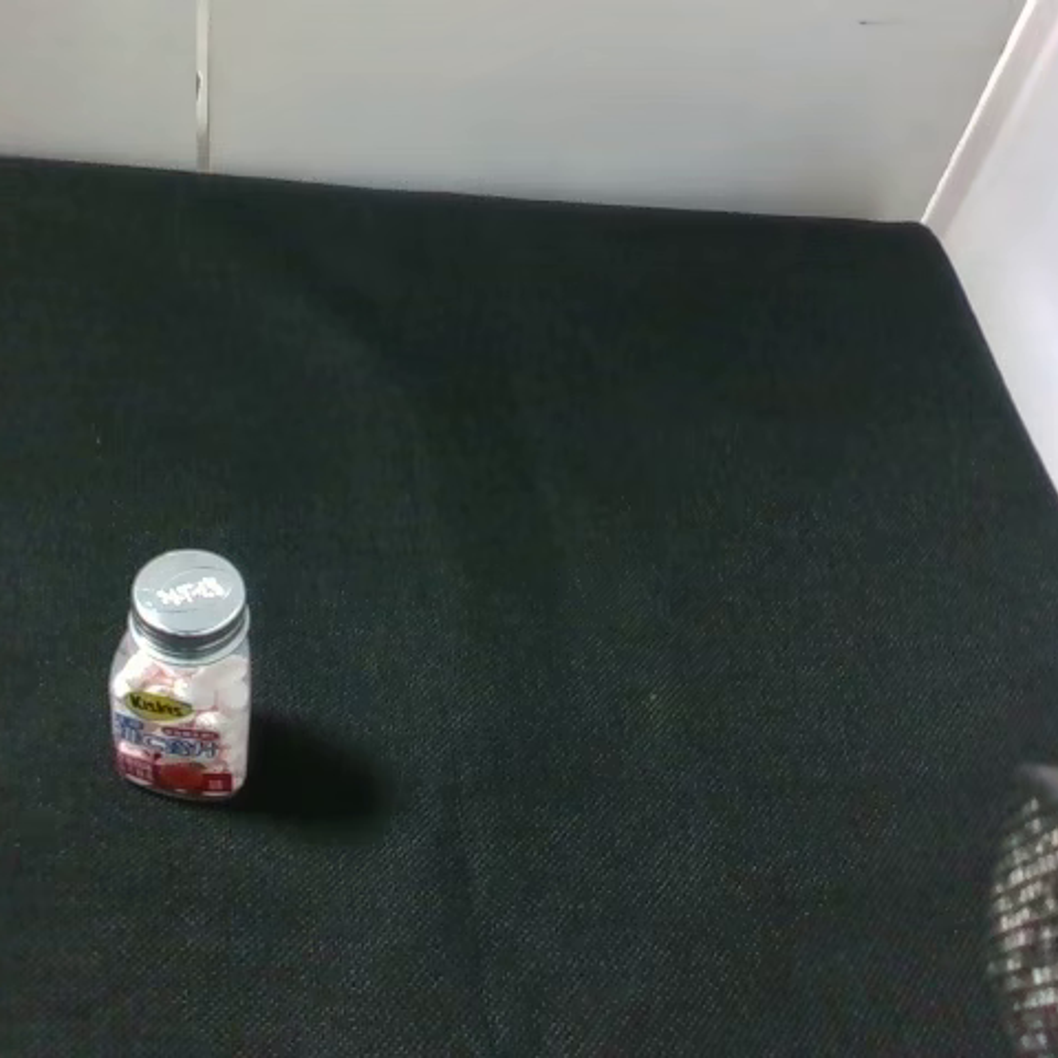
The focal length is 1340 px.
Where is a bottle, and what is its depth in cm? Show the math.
Position in the image: (181, 671)
Endpoints: (111, 675), (250, 675)
Apparent size = 250 - 111 = 139 px
True size ~ 4.0 cm
Distance from the camera = focal length * true size / apparent size = 1340 * 4.0 / 139 = 38.6 cm
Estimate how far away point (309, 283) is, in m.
0.602
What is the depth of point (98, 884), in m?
0.397
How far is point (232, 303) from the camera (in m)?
0.584
